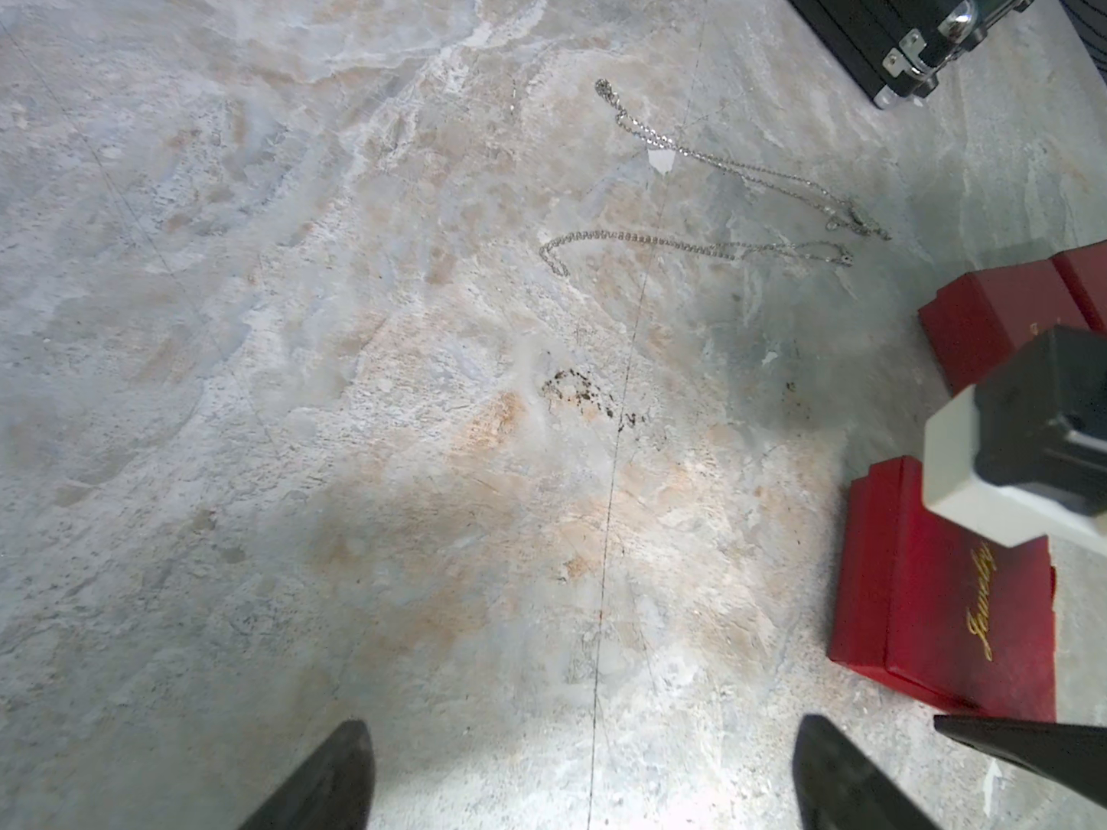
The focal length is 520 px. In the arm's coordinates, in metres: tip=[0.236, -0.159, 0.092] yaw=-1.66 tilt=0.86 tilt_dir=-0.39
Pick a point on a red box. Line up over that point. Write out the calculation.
Red box: at (941, 626)
Spot straight below the gripper: (498, 690)
Gap right in the picture ≈ 0.164 m
Gap up in the picture ≈ 0.019 m
Picture right, in the arm's axes = (cos(yaw), sin(yaw)) = (cos(-1.66), sin(-1.66)) = (-0.089, -0.996)
Picture up, in the arm's axes = (-sin(yaw), cos(yaw)) = (0.996, -0.089)
Move = gap right × picture right + gap up × picture up = 0.164 × (-0.089, -0.996) + 0.019 × (0.996, -0.089) = (0.004, -0.165) m
New position = tip + move = (0.236, -0.159) + (0.004, -0.165) = (0.240, -0.324) m
Distance to move = √(0.004² + (-0.165)²) = 0.165 m
Lined up before the move (within 0.02 m)? 0.165 ≥ 0.02, so no
